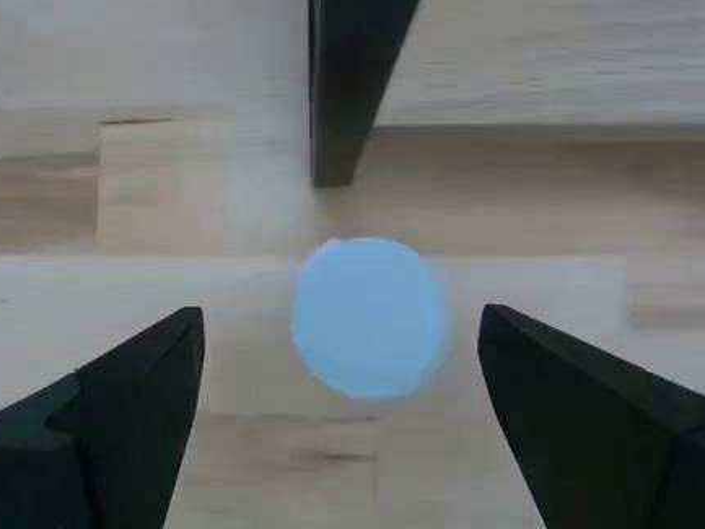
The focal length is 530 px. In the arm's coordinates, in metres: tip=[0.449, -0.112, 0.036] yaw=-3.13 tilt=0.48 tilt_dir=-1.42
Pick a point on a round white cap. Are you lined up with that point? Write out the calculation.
Round white cap: pixel (368, 314)
Going straight down, the gripper lands at: (343, 327)
Gap right in the picture: about 0.003 m
Gap up in the picture: about 0.004 m
Picture right, in the arm's axes = (cos(yaw), sin(yaw)) = (cos(-3.13), sin(-3.13)) = (-1.000, -0.012)
Picture up, in the arm's axes = (-sin(yaw), cos(yaw)) = (0.012, -1.000)
Move = gap right * picture right + gap up * picture up = 0.003 * (-1.000, -0.012) + 0.004 * (0.012, -1.000) = (-0.003, -0.004) m
Target = tip + move = (0.449, -0.112) + (-0.003, -0.004) = (0.446, -0.116) m
Distance to move = sqrt((-0.003)^2 + (-0.004)^2) = 0.005 m
Lined up (within 0.02 m)? 0.005 < 0.02, so yes
